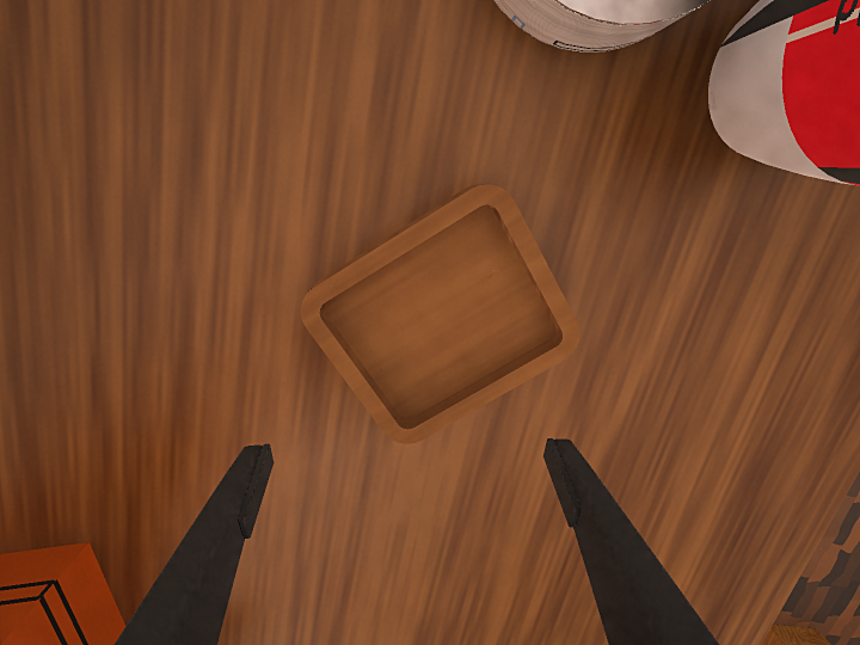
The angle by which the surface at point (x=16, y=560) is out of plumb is 0°.
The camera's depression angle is 72°.
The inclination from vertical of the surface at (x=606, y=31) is 0°.
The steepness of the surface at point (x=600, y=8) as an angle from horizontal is 45°.
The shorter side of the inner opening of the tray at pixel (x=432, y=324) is 5.8 centimeters.
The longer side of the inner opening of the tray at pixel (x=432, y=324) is 7.0 centimeters.
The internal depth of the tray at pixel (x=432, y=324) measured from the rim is 0.8 centimeters.
